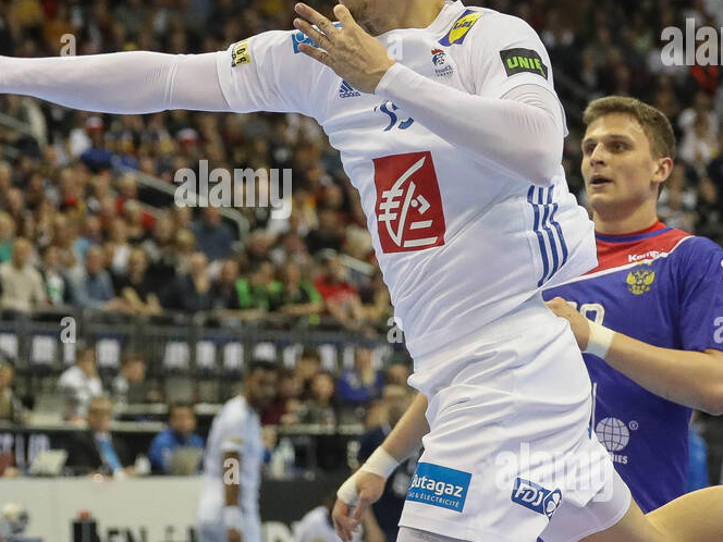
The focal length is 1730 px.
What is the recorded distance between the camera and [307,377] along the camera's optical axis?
55.0ft

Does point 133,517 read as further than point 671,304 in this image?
Yes

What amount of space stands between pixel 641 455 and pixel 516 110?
1780 mm

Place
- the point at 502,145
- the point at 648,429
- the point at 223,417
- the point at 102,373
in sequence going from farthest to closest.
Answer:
1. the point at 102,373
2. the point at 223,417
3. the point at 648,429
4. the point at 502,145

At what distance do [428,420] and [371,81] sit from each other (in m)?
1.24

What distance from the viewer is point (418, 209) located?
5510 mm

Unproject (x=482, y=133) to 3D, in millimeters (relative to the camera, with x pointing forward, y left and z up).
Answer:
(5092, -353, 402)

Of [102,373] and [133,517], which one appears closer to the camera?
[133,517]

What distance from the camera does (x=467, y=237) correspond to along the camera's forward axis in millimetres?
5449

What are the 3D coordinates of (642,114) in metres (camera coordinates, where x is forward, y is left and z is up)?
(6.65, -1.06, 0.59)

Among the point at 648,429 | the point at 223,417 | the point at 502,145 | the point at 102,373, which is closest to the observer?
the point at 502,145

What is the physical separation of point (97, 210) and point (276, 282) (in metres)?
2.19

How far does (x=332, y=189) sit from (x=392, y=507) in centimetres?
862

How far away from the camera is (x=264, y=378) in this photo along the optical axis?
13.9 meters

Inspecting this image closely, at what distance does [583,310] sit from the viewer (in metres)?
6.54

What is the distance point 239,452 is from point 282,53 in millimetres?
7684

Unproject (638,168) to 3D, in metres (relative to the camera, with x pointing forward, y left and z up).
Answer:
(6.63, -1.04, 0.39)

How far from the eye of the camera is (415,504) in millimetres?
5207

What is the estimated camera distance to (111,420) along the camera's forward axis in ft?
49.9

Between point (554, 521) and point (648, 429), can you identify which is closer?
point (554, 521)

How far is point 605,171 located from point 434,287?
4.60 ft

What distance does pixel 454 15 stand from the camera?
18.7 ft

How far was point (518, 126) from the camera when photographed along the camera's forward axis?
5.16 metres
